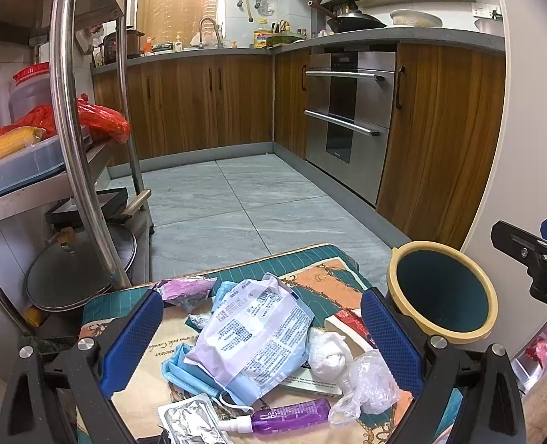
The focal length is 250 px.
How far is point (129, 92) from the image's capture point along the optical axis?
3.903 feet

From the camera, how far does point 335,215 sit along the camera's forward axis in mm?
1078

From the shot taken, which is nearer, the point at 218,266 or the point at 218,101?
the point at 218,266

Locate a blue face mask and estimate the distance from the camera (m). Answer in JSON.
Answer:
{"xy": [191, 374], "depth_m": 0.249}

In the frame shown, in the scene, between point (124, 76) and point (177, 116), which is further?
point (177, 116)

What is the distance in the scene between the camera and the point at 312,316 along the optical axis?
344mm

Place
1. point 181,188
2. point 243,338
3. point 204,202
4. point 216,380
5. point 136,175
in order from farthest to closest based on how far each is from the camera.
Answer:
point 181,188 > point 204,202 > point 136,175 > point 243,338 > point 216,380

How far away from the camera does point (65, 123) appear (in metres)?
0.216

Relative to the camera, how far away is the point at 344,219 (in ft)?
3.447

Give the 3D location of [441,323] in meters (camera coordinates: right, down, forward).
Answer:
(0.421, 0.248, 0.467)

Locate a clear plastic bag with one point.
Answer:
(367, 386)

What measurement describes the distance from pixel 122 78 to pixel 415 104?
3.089 feet

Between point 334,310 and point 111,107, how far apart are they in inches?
64.41

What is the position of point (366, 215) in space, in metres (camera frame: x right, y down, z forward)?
(0.390, -0.030, 0.981)

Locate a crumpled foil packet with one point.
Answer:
(199, 434)

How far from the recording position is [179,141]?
59.05 inches

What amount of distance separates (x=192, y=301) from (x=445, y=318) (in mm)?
568

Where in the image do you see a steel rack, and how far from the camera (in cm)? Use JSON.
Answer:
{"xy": [63, 130], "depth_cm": 21.9}

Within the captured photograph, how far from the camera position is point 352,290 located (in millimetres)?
401

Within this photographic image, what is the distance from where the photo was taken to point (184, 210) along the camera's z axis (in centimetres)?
109.0

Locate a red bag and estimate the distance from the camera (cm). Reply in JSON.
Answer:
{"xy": [103, 118], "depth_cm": 37.8}

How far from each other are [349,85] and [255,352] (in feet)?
3.275

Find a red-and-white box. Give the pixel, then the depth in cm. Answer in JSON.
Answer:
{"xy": [347, 322], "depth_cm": 32.5}
